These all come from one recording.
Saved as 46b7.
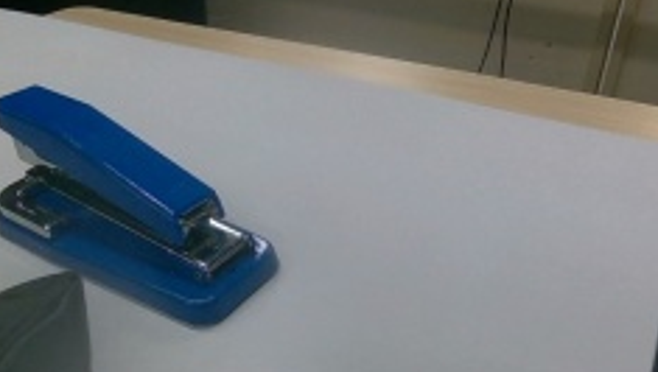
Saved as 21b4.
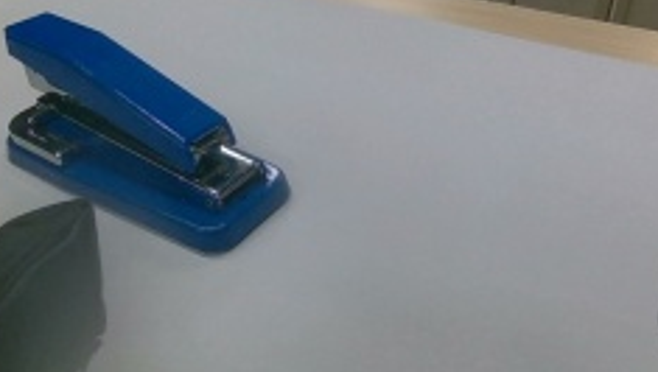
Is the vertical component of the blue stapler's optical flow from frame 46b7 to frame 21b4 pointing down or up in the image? Up.
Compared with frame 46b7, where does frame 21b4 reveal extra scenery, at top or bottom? Bottom.
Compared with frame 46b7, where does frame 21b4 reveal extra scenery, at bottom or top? Bottom.
